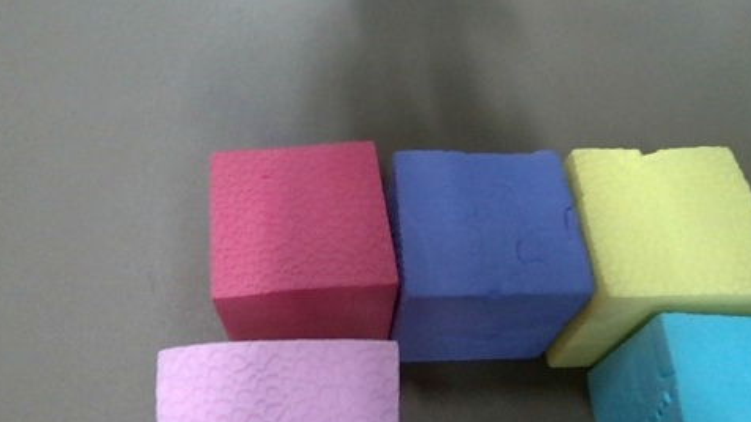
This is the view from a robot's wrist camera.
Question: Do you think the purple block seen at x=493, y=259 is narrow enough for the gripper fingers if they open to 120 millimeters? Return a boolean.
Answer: true

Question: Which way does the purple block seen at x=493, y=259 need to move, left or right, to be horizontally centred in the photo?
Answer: left

